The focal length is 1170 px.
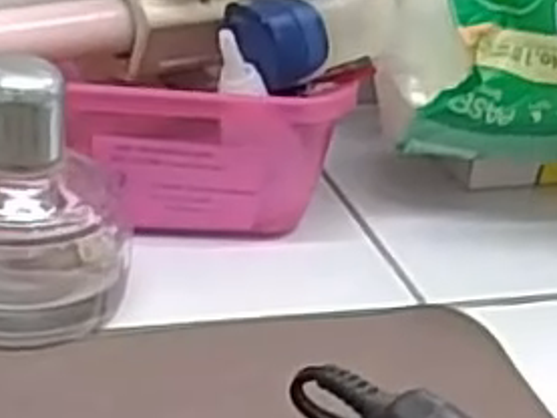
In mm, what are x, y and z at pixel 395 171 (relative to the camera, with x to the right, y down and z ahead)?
(53, -17, 536)

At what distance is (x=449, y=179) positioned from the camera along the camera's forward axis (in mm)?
538

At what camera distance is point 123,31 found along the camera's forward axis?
0.455 metres

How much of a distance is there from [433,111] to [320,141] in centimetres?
4.9

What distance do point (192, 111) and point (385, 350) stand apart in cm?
11.4

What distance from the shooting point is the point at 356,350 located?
0.391 meters

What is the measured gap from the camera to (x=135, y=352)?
38.0 cm

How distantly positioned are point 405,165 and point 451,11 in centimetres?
9.2

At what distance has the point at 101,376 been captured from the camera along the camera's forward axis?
14.37 inches

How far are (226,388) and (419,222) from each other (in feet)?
0.658

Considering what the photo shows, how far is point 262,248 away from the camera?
457mm

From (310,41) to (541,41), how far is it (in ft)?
0.326

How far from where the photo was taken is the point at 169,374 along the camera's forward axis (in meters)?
0.372

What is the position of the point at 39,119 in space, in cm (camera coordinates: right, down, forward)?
(-7.5, -2.8, 37.1)

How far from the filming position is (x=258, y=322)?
0.406 meters

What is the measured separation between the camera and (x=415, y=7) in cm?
48.0

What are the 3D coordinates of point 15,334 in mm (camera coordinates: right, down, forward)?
(-86, 41, 382)
